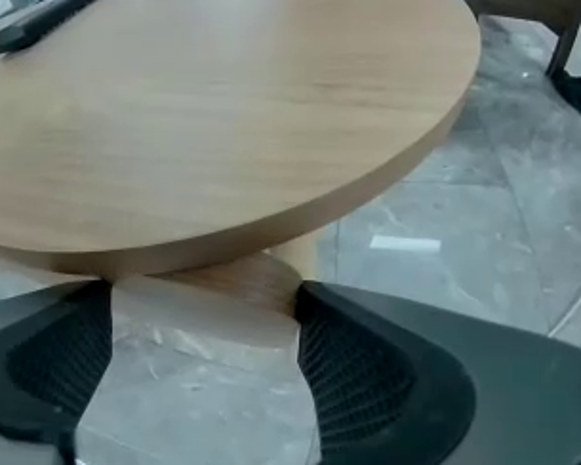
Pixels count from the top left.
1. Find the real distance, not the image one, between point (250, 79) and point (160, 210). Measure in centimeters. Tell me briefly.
The real-world distance between point (250, 79) and point (160, 210) is approximately 7 cm.
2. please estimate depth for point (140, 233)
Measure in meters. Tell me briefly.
The depth of point (140, 233) is 0.06 m.
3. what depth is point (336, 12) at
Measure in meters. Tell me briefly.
Seen from the camera, point (336, 12) lies at a depth of 0.11 m.
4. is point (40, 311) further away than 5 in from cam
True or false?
False.
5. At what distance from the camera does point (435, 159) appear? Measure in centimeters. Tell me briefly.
From the lens, point (435, 159) is about 65 cm away.
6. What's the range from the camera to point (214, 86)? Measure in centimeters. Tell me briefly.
Seen from the camera, point (214, 86) lies at a depth of 10 cm.
